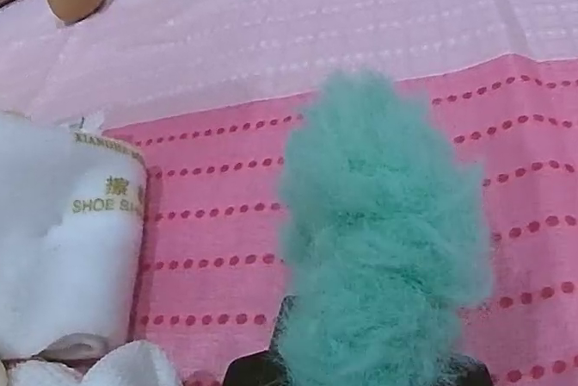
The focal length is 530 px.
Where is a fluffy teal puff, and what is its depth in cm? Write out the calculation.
Position in the image: (386, 237)
Edge pixels: (294, 296), (482, 299)
Span in pixels = sqrt((482 - 294)^2 + (299 - 296)^2) = 188 px
Actual span: about 3.2 cm
Distance from the camera = focal length * actual span / span in pixels = 530 * 3.2 / 188 = 9.0 cm
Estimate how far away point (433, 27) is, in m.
0.214
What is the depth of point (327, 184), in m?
0.093
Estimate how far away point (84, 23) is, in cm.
30.8
